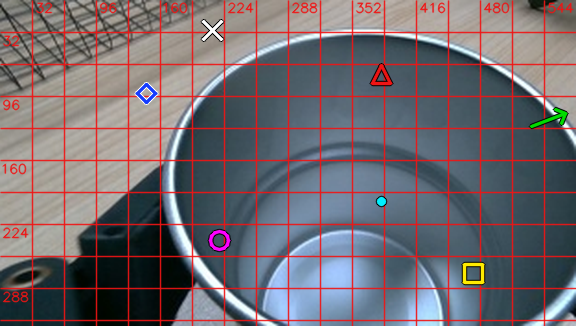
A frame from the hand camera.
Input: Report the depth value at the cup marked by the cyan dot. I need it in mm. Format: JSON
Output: {"value_mm": 115}
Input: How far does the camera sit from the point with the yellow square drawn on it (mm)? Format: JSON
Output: {"value_mm": 94}
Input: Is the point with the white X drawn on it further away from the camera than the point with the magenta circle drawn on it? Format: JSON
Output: {"value": true}
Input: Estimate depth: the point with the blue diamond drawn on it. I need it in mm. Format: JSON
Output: {"value_mm": 219}
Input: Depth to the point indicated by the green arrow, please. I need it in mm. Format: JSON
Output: {"value_mm": 194}
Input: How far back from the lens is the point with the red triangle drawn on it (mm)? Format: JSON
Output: {"value_mm": 91}
